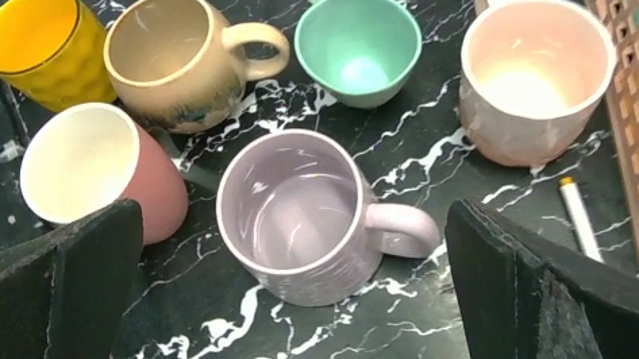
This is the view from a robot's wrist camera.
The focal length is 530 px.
Reading across the image the way English is read, which one comes later, the tan cup at pixel 180,83 or the teal cup at pixel 357,37? the teal cup
Were the wrist camera rolled upside down about its lens axis, would the tan cup at pixel 180,83 show up to the right or left of the teal cup at pixel 357,37? right
